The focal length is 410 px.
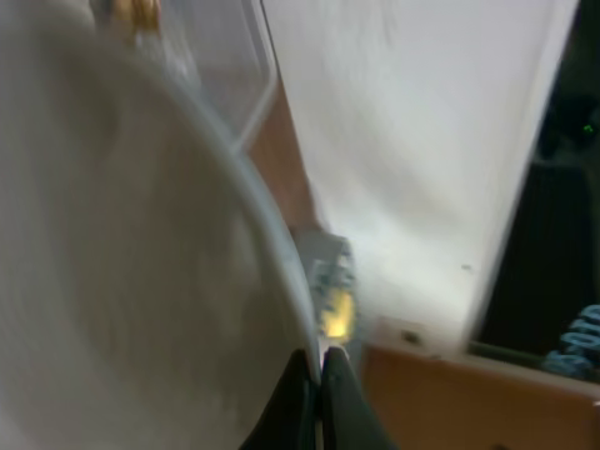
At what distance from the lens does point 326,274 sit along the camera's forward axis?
2.401ft

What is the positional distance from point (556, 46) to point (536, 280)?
0.593m

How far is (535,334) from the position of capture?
3.350ft

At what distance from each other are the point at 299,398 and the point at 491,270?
2.866 ft

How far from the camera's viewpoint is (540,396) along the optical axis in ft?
3.349

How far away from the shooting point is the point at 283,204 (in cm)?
69.1

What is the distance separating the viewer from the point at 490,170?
2.117ft

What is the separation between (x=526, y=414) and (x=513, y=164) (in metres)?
0.753

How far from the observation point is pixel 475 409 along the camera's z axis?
1.095m

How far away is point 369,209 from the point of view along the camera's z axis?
83.2 cm

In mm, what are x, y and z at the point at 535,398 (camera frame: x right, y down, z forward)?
(621, 456, 1025)

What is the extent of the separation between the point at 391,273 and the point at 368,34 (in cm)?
60.4

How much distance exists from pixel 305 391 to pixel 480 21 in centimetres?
53.9

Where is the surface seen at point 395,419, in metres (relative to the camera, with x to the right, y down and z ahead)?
(0.291, 0.589, 1.208)

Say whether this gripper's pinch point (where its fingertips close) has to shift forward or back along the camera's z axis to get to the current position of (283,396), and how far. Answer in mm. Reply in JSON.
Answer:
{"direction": "back", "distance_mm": 26}

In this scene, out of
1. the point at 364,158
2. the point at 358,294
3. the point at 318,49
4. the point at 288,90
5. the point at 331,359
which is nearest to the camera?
the point at 331,359

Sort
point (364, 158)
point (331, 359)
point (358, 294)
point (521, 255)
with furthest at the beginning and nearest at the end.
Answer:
point (358, 294), point (521, 255), point (364, 158), point (331, 359)

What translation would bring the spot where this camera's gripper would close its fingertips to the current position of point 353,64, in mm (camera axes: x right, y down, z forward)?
(73, -267, 491)

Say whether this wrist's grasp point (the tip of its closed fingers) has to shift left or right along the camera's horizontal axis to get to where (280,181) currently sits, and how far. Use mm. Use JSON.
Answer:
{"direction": "left", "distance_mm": 35}

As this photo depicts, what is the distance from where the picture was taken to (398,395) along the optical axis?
1243 millimetres

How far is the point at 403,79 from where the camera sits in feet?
1.889

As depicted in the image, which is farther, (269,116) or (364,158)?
(364,158)

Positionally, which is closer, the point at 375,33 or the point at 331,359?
the point at 331,359

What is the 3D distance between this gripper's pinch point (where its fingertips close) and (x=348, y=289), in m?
0.847

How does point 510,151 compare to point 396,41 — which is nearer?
point 396,41

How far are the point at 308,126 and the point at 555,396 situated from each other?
940 mm

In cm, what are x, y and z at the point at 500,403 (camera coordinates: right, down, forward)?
(54.5, 48.3, 106.3)
